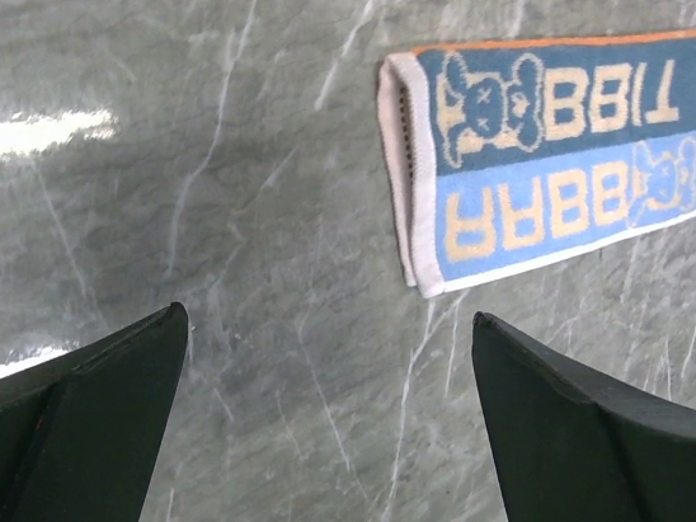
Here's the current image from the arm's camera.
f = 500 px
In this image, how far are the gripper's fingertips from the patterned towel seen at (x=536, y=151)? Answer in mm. approx. 202 mm
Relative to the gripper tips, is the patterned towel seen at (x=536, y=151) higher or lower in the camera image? higher
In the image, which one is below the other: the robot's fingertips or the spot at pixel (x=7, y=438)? the spot at pixel (x=7, y=438)
